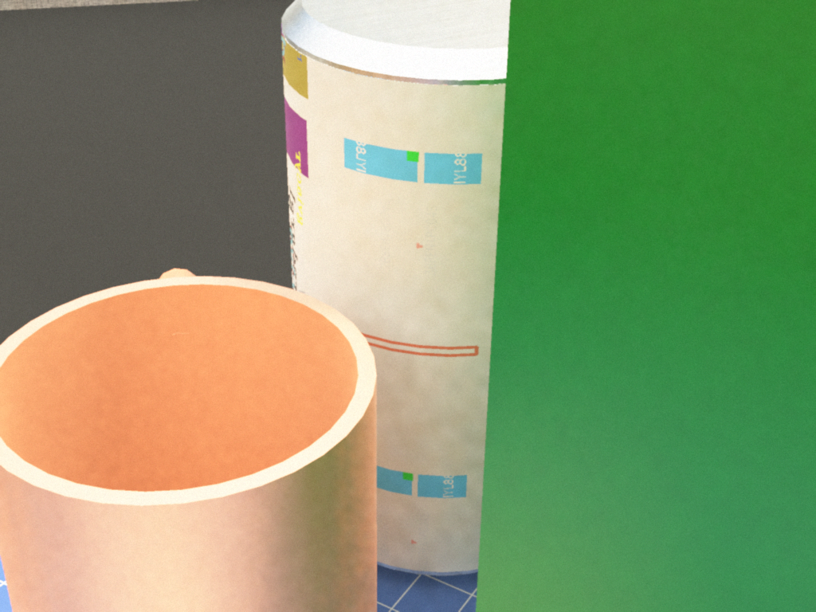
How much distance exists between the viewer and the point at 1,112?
9.462 feet

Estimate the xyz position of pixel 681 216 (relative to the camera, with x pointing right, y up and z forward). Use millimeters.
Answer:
(29, 9, 126)

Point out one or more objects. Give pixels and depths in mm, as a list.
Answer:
- mug (186, 425): 243 mm

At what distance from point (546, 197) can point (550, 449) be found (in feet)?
0.11

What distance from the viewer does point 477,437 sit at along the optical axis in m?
0.24

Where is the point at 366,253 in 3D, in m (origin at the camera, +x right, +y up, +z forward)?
(-0.008, 0.010, 0.226)

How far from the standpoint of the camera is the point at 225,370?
23.6cm

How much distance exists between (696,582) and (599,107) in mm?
62

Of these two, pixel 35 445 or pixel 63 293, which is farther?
pixel 63 293

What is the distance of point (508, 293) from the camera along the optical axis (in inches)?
5.48

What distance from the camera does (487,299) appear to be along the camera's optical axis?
228 mm

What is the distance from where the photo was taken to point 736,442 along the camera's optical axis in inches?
5.37

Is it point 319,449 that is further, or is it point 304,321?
point 304,321

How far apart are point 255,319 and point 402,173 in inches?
1.61

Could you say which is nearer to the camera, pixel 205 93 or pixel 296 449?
pixel 296 449

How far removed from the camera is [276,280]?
2.21 meters

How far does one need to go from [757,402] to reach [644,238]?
23 millimetres

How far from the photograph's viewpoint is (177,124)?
2834mm
